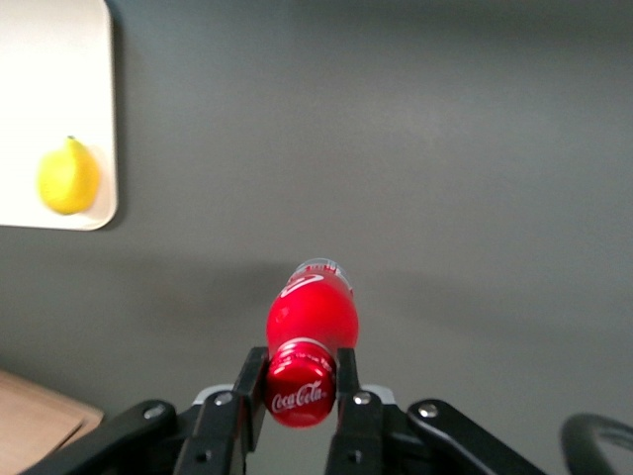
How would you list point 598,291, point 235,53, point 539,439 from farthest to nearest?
point 539,439 > point 598,291 > point 235,53

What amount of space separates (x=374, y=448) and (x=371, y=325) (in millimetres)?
395

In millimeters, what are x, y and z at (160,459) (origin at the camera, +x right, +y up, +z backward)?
(-33, -46, -78)

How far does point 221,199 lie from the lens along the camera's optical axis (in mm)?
442

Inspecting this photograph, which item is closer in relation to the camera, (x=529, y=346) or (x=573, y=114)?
(x=573, y=114)

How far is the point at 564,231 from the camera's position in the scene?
0.446m

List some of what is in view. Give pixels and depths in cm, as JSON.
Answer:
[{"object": "coke bottle", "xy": [308, 323], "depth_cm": 17.4}, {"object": "tray", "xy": [53, 110], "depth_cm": 42.6}]

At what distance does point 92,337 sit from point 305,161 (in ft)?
1.130

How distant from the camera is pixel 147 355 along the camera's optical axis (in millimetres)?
477

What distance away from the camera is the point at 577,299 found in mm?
461

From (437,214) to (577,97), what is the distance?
19.9 cm

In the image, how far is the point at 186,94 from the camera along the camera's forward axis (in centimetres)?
42.3

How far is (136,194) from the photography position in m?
0.442

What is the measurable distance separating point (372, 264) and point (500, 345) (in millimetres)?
193

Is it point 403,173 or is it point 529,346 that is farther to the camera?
point 529,346

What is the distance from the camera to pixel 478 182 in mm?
437

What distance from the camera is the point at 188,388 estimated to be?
0.484 metres

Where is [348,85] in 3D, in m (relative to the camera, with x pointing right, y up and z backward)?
(0.030, 0.168, -0.420)
